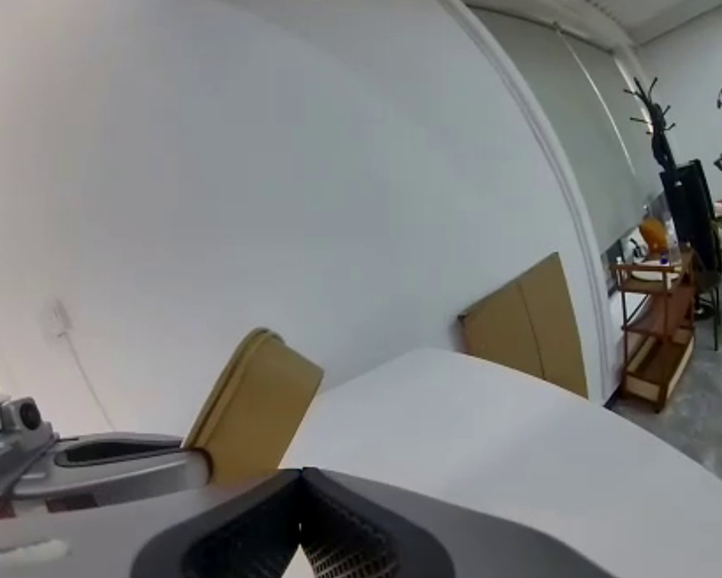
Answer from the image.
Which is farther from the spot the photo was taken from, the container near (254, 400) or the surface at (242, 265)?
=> The surface at (242, 265).
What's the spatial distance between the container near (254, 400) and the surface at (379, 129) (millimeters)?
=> ~883 mm.
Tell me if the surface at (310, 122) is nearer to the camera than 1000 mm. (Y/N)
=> Y.
